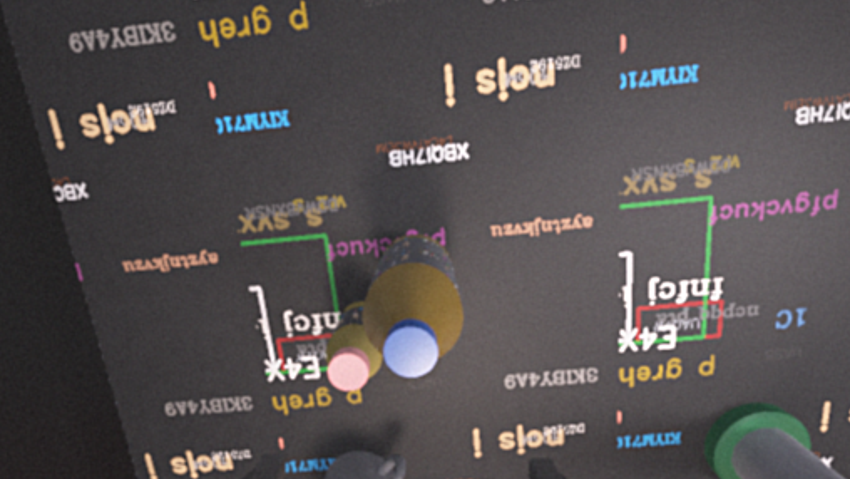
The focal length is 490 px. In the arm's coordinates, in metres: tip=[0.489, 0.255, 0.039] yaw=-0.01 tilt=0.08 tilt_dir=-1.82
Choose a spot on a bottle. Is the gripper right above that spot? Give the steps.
Bottle: pixel (414, 305)
Going straight down, the gripper lands at: (413, 345)
Gap right in the picture ≈ -0.001 m
Gap up in the picture ≈ 0.014 m
Picture right, in the arm's axes = (cos(yaw), sin(yaw)) = (cos(-0.01), sin(-0.01)) = (1.000, -0.010)
Picture up, in the arm's axes = (-sin(yaw), cos(yaw)) = (0.010, 1.000)
Move = gap right * picture right + gap up * picture up = -0.001 * (1.000, -0.010) + 0.014 * (0.010, 1.000) = (-0.001, 0.014) m
New position = tip + move = (0.489, 0.255) + (-0.001, 0.014) = (0.488, 0.269) m
Distance to move = sqrt((-0.001)^2 + 0.014^2) = 0.014 m
Lined up (within 0.02 m)? 0.014 < 0.02, so yes
